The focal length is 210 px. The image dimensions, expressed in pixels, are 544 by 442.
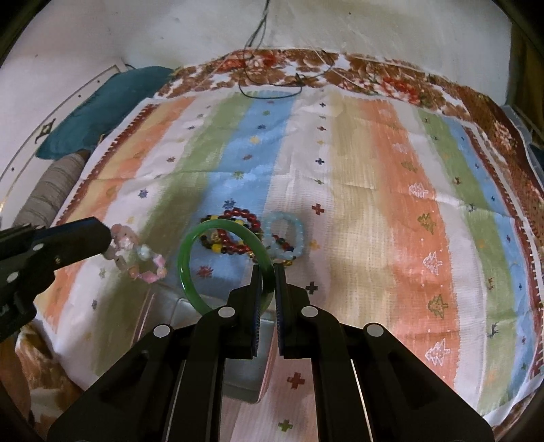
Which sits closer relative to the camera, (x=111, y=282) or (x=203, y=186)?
(x=111, y=282)

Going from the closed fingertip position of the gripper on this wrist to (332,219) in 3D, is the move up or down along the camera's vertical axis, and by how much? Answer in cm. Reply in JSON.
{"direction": "up", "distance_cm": 4.0}

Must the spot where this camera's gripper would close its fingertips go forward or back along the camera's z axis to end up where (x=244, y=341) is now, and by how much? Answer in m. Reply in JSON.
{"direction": "back", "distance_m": 0.063}

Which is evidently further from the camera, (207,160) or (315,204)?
(207,160)

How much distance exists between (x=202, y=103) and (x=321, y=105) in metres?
0.36

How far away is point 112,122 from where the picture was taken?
0.54m

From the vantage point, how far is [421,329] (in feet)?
0.62

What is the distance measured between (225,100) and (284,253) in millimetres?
519

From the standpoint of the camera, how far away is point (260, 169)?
0.36m

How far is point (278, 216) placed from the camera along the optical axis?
0.30 m

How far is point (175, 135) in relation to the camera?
47.1cm

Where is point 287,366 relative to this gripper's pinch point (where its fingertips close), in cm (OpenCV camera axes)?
(1.6, 12.3, 6.2)

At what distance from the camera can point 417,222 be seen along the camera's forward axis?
27.3 centimetres

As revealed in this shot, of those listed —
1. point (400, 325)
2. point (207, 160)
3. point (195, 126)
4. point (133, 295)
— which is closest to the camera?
point (400, 325)

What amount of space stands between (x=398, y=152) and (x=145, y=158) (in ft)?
1.92

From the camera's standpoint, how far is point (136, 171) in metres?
0.41

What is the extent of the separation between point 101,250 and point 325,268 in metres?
0.23

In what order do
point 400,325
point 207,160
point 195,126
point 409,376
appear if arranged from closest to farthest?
point 409,376
point 400,325
point 207,160
point 195,126

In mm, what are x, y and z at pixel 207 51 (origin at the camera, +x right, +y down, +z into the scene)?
(-298, -793, 698)

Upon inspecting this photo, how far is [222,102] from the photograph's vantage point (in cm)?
54.7

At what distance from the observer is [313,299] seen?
23.2 centimetres

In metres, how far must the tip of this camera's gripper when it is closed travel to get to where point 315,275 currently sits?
0.13

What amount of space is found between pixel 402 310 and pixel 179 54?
1229 millimetres

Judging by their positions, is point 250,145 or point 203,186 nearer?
point 203,186

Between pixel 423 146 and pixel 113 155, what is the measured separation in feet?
2.80

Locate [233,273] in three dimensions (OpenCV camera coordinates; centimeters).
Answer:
(-5.0, 6.7, 26.5)

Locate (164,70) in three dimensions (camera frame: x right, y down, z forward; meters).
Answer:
(-0.504, -0.713, 0.696)
